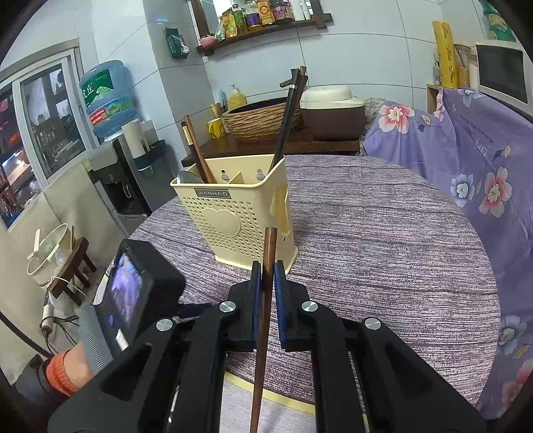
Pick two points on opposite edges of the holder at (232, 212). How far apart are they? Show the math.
True size ≈ 16.4 cm
Edge pixels: (225, 157), (241, 267)
Size in the image = √((241 - 225)² + (267 - 157)²) = 111 px
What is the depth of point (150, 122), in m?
0.859
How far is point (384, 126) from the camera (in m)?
0.566
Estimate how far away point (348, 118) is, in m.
0.577
